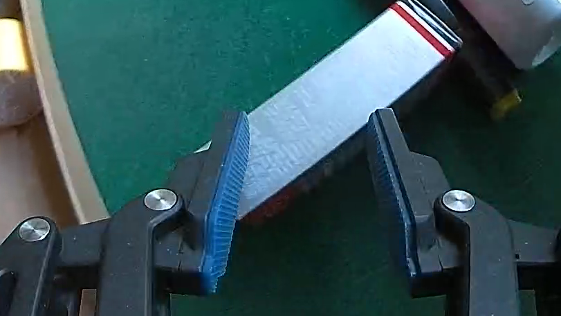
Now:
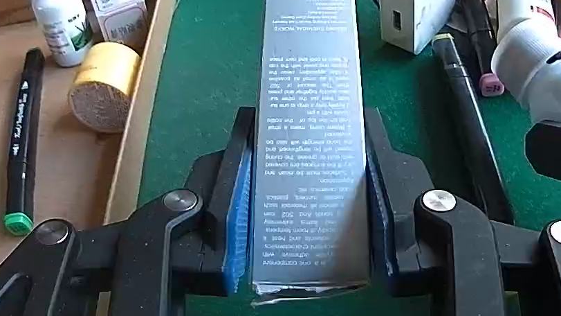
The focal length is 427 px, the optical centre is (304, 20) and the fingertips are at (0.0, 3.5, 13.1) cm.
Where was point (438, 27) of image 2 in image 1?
out of view
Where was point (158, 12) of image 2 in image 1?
out of view
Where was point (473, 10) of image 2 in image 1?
out of view
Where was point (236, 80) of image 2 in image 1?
out of view
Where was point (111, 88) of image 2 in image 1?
[8, 72]
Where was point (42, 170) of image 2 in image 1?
out of view
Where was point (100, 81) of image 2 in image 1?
out of view
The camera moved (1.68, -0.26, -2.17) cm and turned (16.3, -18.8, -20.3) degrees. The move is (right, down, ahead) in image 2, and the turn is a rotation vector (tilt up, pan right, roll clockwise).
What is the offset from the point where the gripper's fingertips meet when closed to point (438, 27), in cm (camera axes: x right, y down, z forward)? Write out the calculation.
In image 1: out of view, so can't triangulate
Estimated depth ≈ 24.3 cm
Right of the camera ≈ 7.9 cm
Down from the camera ≈ 0.4 cm
Offset = (right, down, depth) - fingertips = (7.9, 0.4, 24.3) - (0.0, 3.5, 13.1) = (7.9, -3.1, 11.2) cm
If I closed now, would that point be between the fingertips? no
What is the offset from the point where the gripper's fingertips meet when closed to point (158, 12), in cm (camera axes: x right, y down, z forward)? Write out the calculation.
In image 1: out of view, so can't triangulate
Estimated depth ≈ 25.3 cm
Right of the camera ≈ -9.1 cm
Down from the camera ≈ -0.5 cm
Offset = (right, down, depth) - fingertips = (-9.1, -0.5, 25.3) - (0.0, 3.5, 13.1) = (-9.1, -4.0, 12.2) cm
If I closed now, would that point be between the fingertips? no
